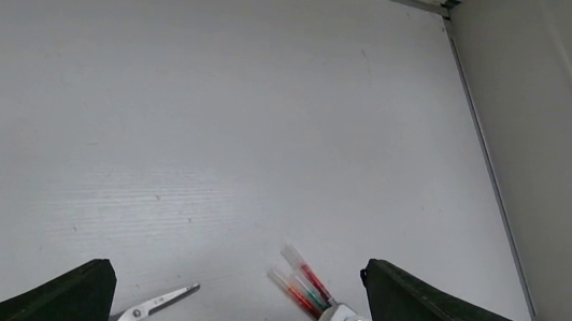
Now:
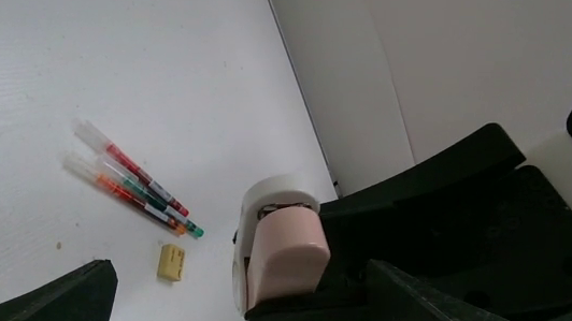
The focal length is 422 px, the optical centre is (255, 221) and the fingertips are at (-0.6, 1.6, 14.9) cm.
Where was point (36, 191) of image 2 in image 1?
[244, 289]
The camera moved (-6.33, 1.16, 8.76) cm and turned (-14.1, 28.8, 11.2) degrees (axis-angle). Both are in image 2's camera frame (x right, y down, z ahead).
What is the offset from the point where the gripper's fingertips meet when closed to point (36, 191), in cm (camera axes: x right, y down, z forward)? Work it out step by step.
In image 1: (244, 289)
Lens distortion: small, but the shift is too small to rely on once the turn is undone
Estimated depth ≈ 32.3 cm
Right of the camera ≈ -17.0 cm
Down from the camera ≈ -2.3 cm
From the fingertips = (right, down, depth) - fingertips = (-17.0, -2.3, 32.3) - (-0.6, 1.6, 14.9) = (-16.4, -3.9, 17.4) cm
Is that point where the fingertips would close? no
